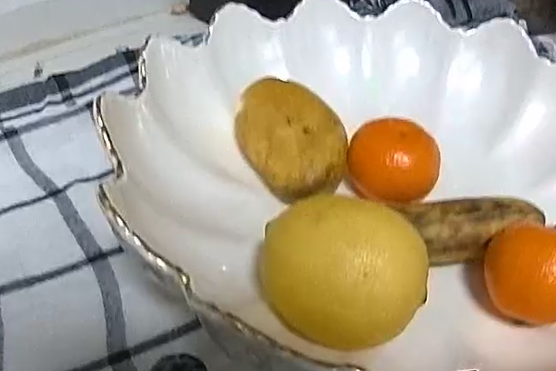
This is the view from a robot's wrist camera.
Hey, how wide's the big yellow fruit at (343, 265)? Answer in a sentence. The physical width of the big yellow fruit at (343, 265) comes out to 59 mm.
Tell me the distance from the viewpoint to the potato-like fruit at (288, 131). Answer in a sentence. The distance from the camera to the potato-like fruit at (288, 131) is 265 mm.
What's the camera's distance to the bowl at (518, 123)? Answer in a sentence. The depth of the bowl at (518, 123) is 301 mm.
Give me the depth of the big yellow fruit at (343, 265). Answer in a sentence. The distance between the lens and the big yellow fruit at (343, 265) is 176 mm.
